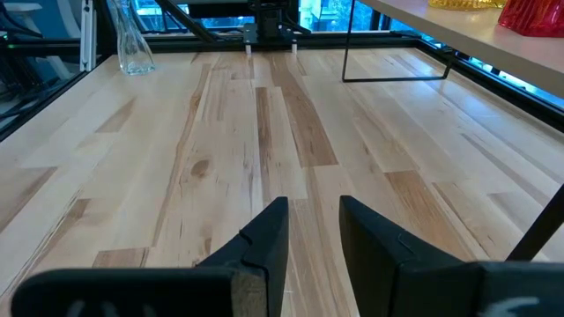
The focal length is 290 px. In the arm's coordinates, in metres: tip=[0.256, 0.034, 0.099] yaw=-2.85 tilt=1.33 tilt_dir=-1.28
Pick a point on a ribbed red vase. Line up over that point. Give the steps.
Ribbed red vase: pixel (533, 17)
Spot straight below the gripper: below the image
Gap right in the image ≈ 0.173 m
Gap up in the image ≈ 0.154 m
Image right, in the arm's axes = (cos(yaw), sin(yaw)) = (cos(-2.85), sin(-2.85)) = (-0.958, -0.287)
Image up, in the arm's axes = (-sin(yaw), cos(yaw)) = (0.287, -0.958)
Move = gap right · image right + gap up · image up = 0.173 · (-0.958, -0.287) + 0.154 · (0.287, -0.958) = (-0.122, -0.197) m
Target = tip + move = (0.256, 0.034) + (-0.122, -0.197) = (0.134, -0.163) m
Length of the move = √((-0.122)² + (-0.197)²) = 0.232 m
Lined up before the move (within 0.02 m)? 0.232 ≥ 0.02, so no
